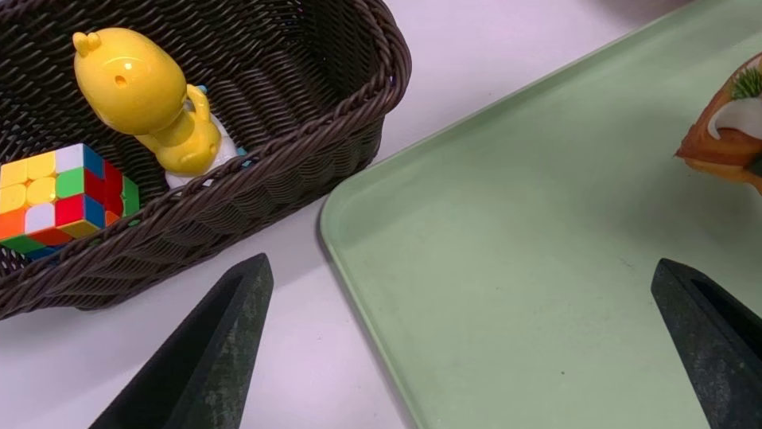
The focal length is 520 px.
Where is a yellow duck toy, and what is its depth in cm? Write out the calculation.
Location: (136, 90)
Edges: (114, 128), (177, 65)
Size in pixels = √((177 − 114)² + (128 − 65)²) = 89 px
Actual size ≈ 4.9 cm
Distance = focal length × actual size / size in pixels = 520 × 4.9 / 89 = 28.6 cm
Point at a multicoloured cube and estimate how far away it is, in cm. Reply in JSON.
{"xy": [65, 193], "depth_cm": 30.3}
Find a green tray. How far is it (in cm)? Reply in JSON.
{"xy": [500, 235], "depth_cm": 33.6}
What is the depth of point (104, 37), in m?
0.26
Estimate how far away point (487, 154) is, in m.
0.36
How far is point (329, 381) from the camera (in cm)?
32.0
